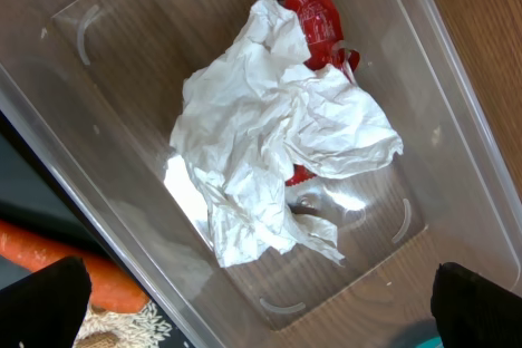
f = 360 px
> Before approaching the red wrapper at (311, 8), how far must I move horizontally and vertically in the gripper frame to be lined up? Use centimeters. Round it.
It's 3 cm right and 5 cm up.
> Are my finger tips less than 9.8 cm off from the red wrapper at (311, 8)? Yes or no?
no
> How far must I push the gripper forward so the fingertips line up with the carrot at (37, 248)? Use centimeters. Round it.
11 cm from the fingertips.
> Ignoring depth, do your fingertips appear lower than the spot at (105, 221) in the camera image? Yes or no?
Yes.
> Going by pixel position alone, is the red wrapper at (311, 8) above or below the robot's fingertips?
The red wrapper at (311, 8) appears above the robot's fingertips in the photo.
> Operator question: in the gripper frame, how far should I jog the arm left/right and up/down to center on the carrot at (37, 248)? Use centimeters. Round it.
Go 14 cm left and 9 cm down.
